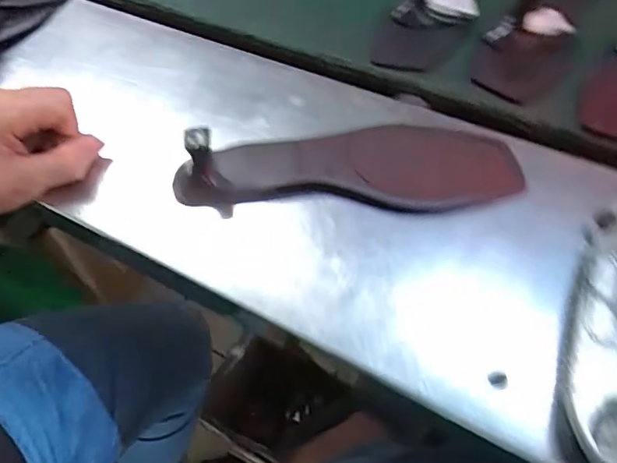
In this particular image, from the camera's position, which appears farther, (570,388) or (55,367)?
(55,367)

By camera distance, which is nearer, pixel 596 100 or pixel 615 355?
pixel 615 355

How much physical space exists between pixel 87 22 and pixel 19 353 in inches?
11.89

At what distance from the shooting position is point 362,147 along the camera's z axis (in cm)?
36.0

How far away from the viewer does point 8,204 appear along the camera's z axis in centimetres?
35.6

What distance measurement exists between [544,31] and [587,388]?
1.046ft

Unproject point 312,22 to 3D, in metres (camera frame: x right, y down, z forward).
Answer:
(0.006, -0.380, 0.947)

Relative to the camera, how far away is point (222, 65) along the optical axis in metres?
0.424

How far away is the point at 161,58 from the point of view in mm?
446

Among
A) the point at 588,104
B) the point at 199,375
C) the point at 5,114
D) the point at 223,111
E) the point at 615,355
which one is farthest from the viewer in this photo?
the point at 199,375

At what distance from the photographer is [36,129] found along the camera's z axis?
34.8 cm

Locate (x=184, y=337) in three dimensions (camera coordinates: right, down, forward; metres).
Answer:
(-0.158, 0.135, 0.662)

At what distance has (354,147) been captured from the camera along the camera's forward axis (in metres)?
0.356

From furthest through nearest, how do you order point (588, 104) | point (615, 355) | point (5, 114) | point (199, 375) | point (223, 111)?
1. point (199, 375)
2. point (588, 104)
3. point (223, 111)
4. point (5, 114)
5. point (615, 355)

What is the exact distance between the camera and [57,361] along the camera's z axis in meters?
0.456

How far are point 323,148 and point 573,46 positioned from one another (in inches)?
9.41

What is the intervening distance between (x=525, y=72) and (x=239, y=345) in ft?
2.016

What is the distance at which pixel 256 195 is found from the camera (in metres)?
0.347

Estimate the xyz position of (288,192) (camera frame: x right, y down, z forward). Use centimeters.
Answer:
(-1.3, -2.6, 34.6)

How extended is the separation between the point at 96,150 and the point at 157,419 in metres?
0.441

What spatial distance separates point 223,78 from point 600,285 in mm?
302

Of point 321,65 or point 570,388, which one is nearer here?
point 570,388

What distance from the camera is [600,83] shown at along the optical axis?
0.427 metres
